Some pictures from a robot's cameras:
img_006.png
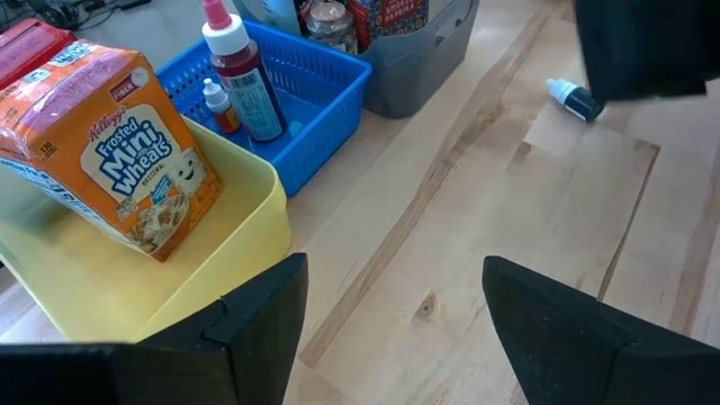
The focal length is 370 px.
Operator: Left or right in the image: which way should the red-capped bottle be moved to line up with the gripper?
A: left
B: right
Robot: B
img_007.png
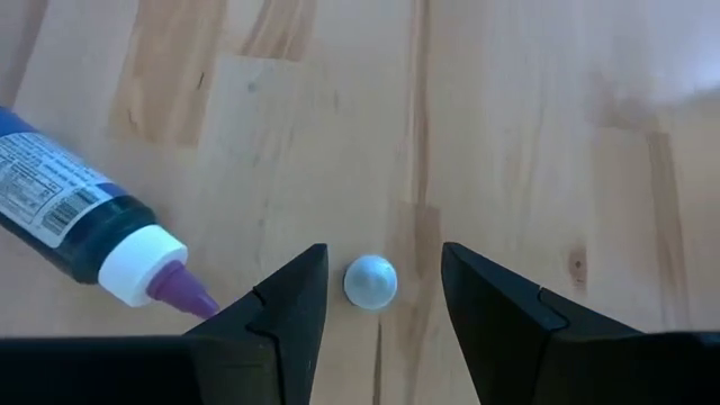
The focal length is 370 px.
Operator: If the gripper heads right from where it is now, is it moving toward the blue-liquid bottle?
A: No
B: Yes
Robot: A
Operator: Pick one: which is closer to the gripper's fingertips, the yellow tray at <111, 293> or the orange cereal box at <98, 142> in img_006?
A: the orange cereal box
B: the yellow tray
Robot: A
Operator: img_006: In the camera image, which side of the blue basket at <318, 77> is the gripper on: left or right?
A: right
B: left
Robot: A
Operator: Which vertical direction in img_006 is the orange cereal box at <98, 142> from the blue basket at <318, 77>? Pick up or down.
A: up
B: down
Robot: B
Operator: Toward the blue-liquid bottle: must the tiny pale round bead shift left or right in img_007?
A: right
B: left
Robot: B
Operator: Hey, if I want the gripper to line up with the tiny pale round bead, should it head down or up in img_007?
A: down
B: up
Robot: A
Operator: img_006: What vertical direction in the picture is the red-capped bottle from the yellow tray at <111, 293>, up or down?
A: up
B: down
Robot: A
